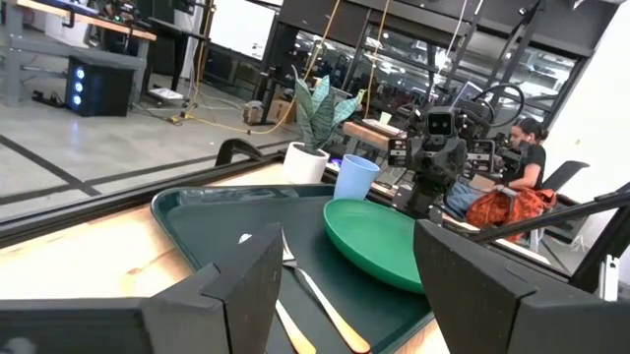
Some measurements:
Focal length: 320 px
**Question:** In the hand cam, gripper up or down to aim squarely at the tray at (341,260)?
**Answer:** down

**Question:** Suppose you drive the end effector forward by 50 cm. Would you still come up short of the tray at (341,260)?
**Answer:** no

